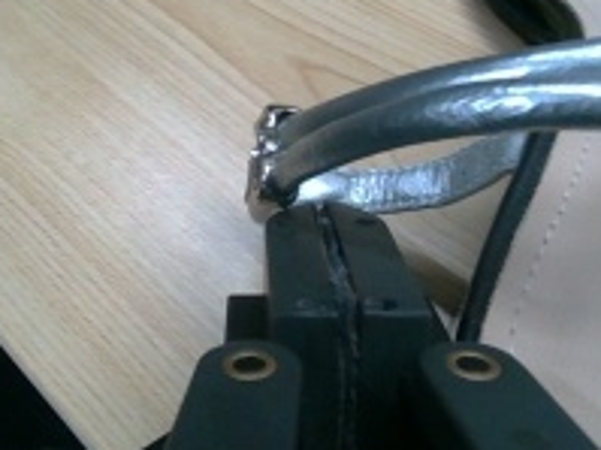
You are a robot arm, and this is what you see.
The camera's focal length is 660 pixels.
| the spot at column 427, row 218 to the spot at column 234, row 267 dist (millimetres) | 43 |
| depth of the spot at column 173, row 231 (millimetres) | 149 |
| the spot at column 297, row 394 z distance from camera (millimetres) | 67 |
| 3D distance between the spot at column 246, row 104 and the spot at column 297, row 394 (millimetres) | 113 |
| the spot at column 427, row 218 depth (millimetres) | 144 |
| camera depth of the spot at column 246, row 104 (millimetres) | 168 |
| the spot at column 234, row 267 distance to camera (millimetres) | 145 |
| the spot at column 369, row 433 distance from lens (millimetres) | 79 |
